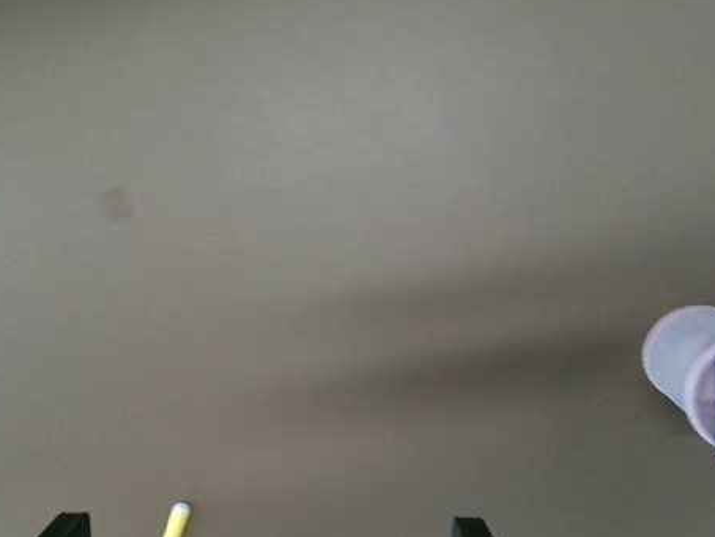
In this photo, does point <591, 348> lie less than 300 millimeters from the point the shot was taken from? No.
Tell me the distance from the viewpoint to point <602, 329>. 521 millimeters.
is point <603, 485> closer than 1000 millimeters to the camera Yes.
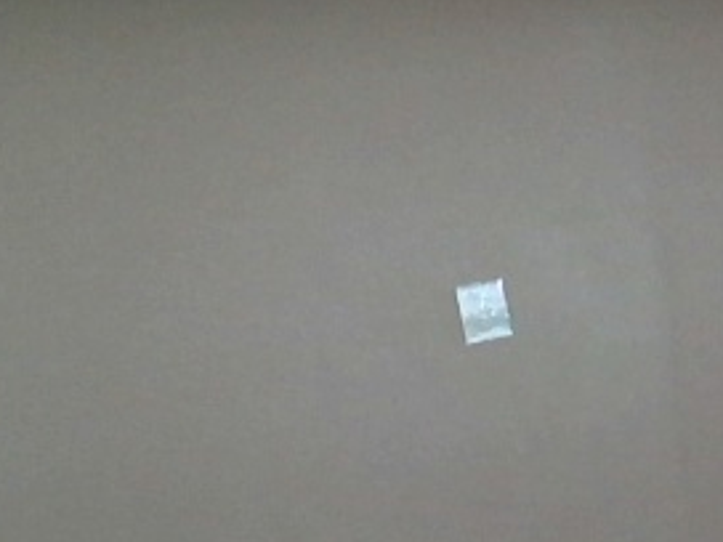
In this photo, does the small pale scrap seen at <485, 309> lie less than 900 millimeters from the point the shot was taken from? Yes.
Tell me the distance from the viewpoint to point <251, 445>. 531 millimeters.
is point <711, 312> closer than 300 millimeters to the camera No.
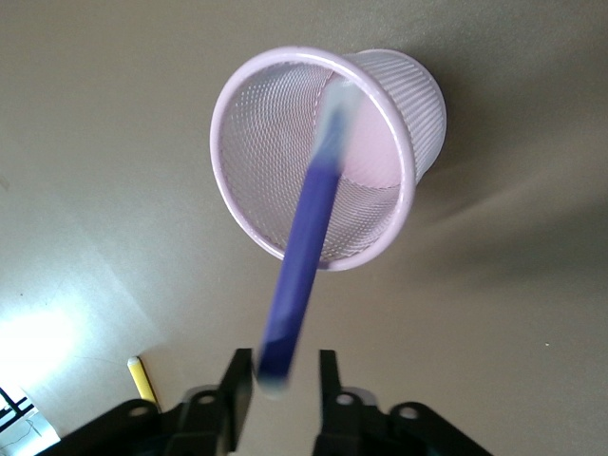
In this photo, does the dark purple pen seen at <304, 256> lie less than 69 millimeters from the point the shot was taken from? No.
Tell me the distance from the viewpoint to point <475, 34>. 180 millimeters.
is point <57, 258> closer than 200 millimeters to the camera No.
